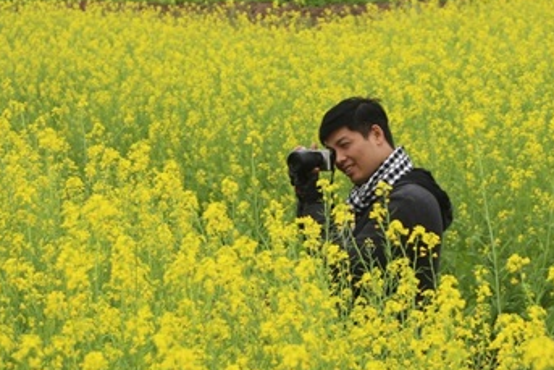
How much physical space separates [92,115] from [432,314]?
652 cm

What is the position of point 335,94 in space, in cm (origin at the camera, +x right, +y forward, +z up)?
(37, 1052, 58)

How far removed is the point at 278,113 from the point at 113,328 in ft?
18.5

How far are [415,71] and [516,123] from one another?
2.39 meters

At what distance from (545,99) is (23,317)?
5116mm

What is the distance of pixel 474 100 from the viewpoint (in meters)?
10.5

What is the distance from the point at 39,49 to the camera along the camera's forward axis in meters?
14.3

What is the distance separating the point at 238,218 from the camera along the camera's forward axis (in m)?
8.74

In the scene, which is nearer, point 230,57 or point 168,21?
point 230,57

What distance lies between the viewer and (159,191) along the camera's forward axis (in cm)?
713

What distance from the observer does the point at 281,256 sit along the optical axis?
547 centimetres

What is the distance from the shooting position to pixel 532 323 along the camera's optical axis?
444 cm

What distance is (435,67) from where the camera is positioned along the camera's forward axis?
1228cm

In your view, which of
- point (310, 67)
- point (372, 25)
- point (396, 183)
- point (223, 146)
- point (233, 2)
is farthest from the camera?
point (233, 2)

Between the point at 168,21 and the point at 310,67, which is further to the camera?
the point at 168,21

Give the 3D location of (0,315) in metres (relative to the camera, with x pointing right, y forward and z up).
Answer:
(-0.88, 5.34, -0.42)

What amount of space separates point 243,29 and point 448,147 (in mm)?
8389

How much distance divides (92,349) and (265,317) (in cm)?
55

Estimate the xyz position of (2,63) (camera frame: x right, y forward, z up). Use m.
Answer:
(-2.21, 13.46, 0.98)

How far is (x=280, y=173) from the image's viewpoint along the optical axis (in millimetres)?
9129

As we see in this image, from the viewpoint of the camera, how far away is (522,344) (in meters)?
4.48

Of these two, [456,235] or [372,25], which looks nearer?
[456,235]

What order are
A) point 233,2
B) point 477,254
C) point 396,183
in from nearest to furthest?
point 396,183, point 477,254, point 233,2
